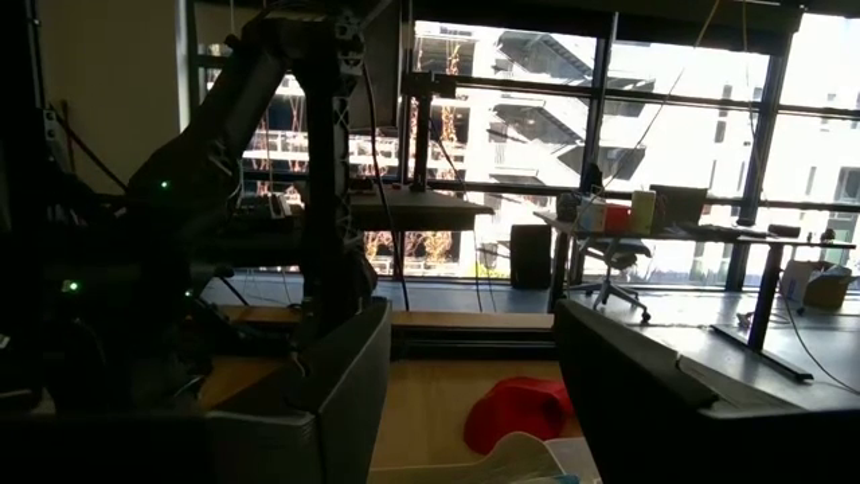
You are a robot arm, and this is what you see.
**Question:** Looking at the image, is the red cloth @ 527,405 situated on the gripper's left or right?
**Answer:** Right

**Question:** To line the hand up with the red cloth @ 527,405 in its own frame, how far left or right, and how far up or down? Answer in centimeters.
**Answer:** 8.0 cm right, 26.2 cm down

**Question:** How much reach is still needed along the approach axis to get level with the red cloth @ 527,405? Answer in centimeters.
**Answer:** Roughly 26.4 cm

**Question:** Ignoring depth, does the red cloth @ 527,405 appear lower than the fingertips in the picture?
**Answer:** Yes

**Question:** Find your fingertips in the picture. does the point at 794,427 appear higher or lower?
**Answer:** Lower

